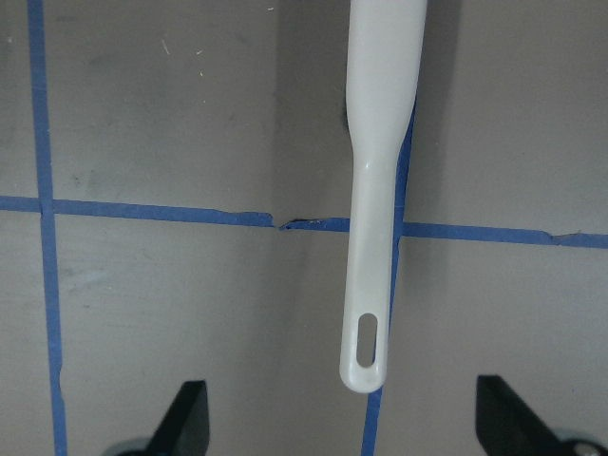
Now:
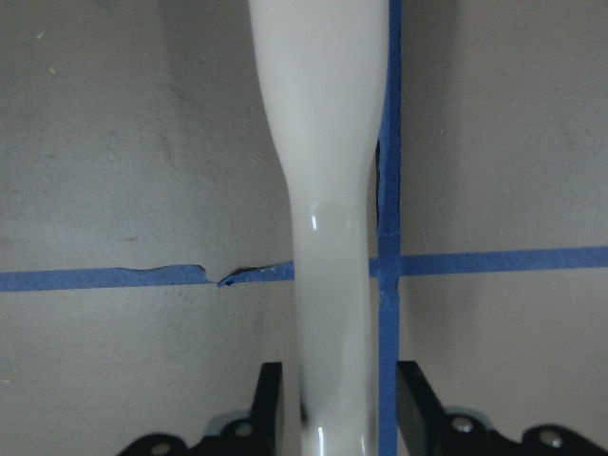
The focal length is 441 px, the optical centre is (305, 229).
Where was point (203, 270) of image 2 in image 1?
[271, 217]
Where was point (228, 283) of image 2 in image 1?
[286, 228]
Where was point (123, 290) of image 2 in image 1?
[214, 225]
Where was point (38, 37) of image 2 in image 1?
[197, 54]
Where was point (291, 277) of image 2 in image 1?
[329, 228]
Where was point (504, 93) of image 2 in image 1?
[476, 124]
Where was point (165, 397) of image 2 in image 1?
[226, 310]
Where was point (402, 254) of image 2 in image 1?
[404, 220]
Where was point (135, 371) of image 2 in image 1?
[209, 287]
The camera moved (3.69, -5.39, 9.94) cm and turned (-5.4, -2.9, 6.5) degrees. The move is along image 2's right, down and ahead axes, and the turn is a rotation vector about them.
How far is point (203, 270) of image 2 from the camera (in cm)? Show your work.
In image 1: (271, 217)
Lens distortion: small
Without the rotation = (271, 217) rotated by (5.4, 2.9, -6.5) degrees = (290, 178)
Shift in y = 178 - 270 = -92 px
Pixels from centre = 178 - 229 = -51 px
Depth = (focal length × move down - pixels from centre × move ahead) / shift = (441 × (-5.39) - (-51) × 9.94) / (-92) = (-2376.99 - (-506.94)) / (-92) = -1870.05 / (-92) = 20.3 cm
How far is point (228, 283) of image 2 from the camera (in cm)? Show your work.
In image 1: (286, 228)
Lens distortion: small
Without the rotation = (286, 228) rotated by (5.4, 2.9, -6.5) degrees = (306, 187)
Shift in y = 187 - 283 = -96 px
Pixels from centre = 187 - 229 = -42 px
Depth = (focal length × move down - pixels from centre × move ahead) / shift = (441 × (-5.39) - (-42) × 9.94) / (-96) = (-2376.99 - (-417.48)) / (-96) = -1959.51 / (-96) = 20.4 cm
